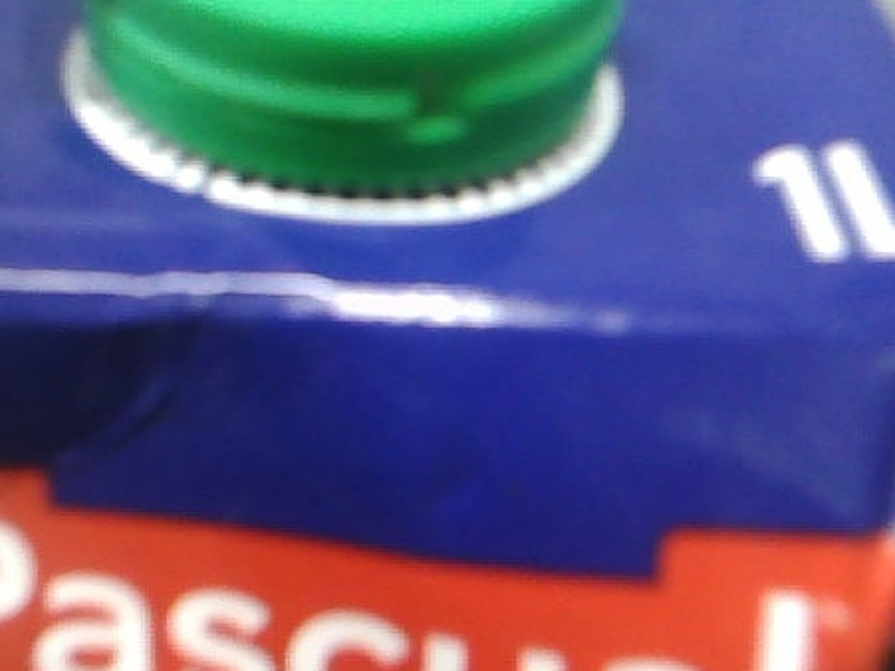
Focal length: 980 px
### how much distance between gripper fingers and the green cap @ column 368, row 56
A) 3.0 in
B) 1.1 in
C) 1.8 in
A)

